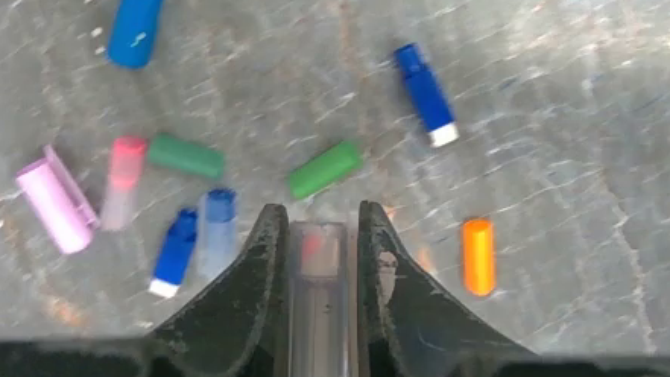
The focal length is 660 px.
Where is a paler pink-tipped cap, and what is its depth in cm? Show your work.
Location: (123, 181)
Edge pixels: (117, 228), (131, 136)
Span in the image = sqrt((131 - 117)^2 + (228 - 136)^2) = 93 px
Physical span ≈ 4.0 cm
Depth = focal length * physical span / span in the image = 660 * 4.0 / 93 = 28.4 cm
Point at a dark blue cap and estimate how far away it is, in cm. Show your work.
Location: (173, 251)
Edge pixels: (161, 295), (190, 208)
Span in the image = sqrt((190 - 161)^2 + (295 - 208)^2) = 92 px
Physical span ≈ 4.2 cm
Depth = focal length * physical span / span in the image = 660 * 4.2 / 92 = 30.1 cm
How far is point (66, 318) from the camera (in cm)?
30.6
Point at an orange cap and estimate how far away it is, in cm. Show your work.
Location: (477, 256)
Edge pixels: (476, 218), (480, 295)
Span in the image = sqrt((480 - 476)^2 + (295 - 218)^2) = 77 px
Physical span ≈ 3.4 cm
Depth = focal length * physical span / span in the image = 660 * 3.4 / 77 = 29.1 cm
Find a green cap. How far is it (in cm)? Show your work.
Location: (327, 169)
Edge pixels: (290, 191), (358, 149)
Span in the image = sqrt((358 - 290)^2 + (191 - 149)^2) = 80 px
Physical span ≈ 3.4 cm
Depth = focal length * physical span / span in the image = 660 * 3.4 / 80 = 28.1 cm
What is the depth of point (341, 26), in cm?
25.8
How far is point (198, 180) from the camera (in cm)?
28.1
